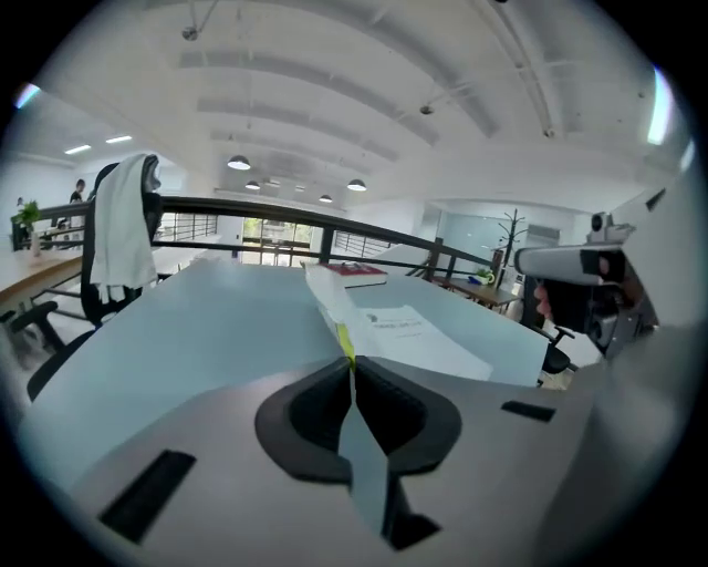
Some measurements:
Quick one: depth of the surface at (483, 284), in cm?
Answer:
158.6 cm
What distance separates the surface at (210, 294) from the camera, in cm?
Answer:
35.5 cm
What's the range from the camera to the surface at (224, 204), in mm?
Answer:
625 mm
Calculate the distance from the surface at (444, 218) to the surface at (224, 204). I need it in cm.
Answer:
594.8 cm
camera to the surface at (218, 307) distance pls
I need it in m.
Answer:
0.315 m
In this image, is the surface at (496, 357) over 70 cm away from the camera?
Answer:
Nope
